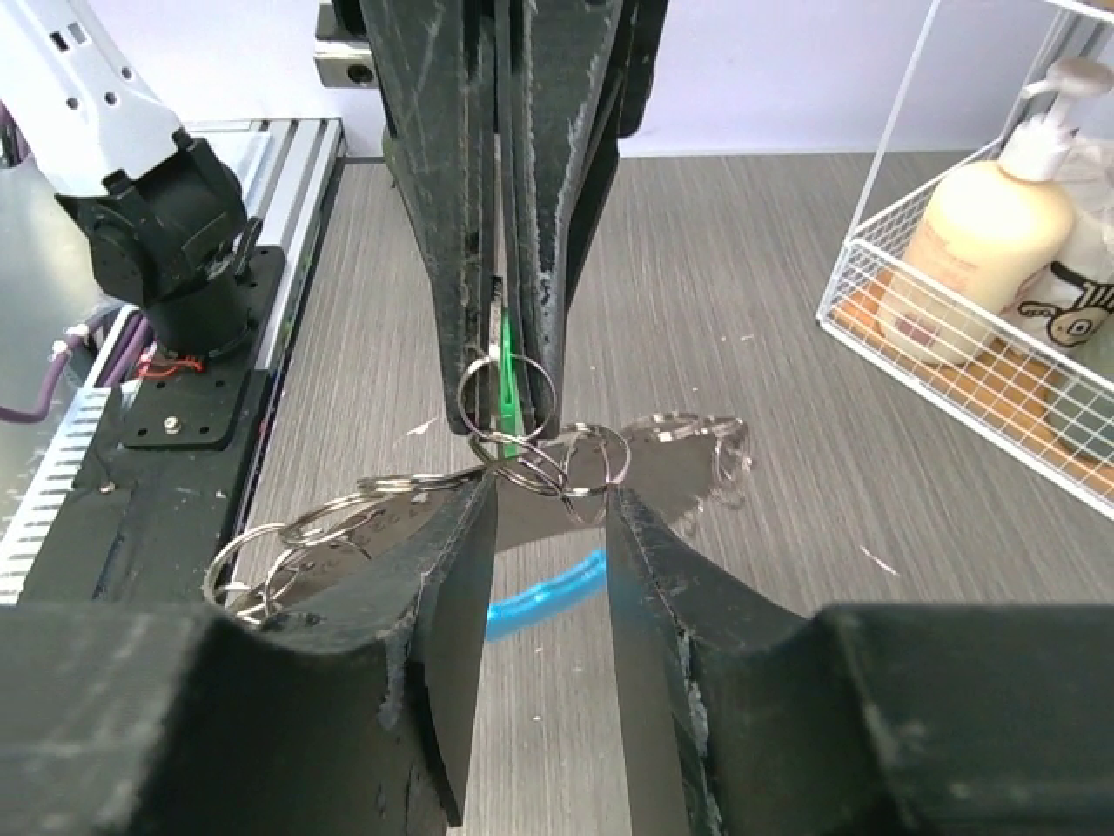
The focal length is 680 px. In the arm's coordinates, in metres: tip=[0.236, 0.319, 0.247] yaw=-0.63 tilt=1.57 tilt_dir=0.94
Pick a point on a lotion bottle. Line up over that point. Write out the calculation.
Lotion bottle: pixel (984, 229)
Where the gripper would land: (546, 499)
Offset right in the picture ≈ 0.251 m
Offset up in the picture ≈ 0.251 m
Picture right, in the arm's axes = (cos(yaw), sin(yaw)) = (cos(-0.63), sin(-0.63)) = (0.808, -0.589)
Picture up, in the arm's axes = (-sin(yaw), cos(yaw)) = (0.589, 0.808)
Move = offset right × picture right + offset up × picture up = 0.251 × (0.808, -0.589) + 0.251 × (0.589, 0.808) = (0.351, 0.055) m
Target = tip + move = (0.236, 0.319) + (0.351, 0.055) = (0.587, 0.374) m
Distance to move = √(0.351² + 0.055²) = 0.355 m
Lined up already (within 0.02 m)? 0.355 ≥ 0.02, so no
